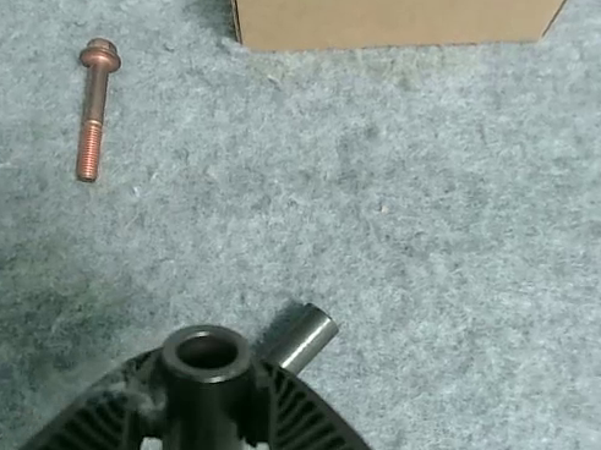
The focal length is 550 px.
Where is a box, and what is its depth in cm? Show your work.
Position in the image: (403, 12)
Endpoints: (233, 11), (559, 11)
Span in the image = 559 - 233 = 326 px
Real span: about 15.7 cm
Distance from the camera = focal length * real span / span in the image = 550 * 15.7 / 326 = 26.5 cm
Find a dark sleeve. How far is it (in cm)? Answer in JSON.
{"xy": [203, 417], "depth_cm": 11.3}
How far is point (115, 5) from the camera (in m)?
0.307
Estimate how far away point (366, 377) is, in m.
0.230
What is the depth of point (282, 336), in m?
0.231
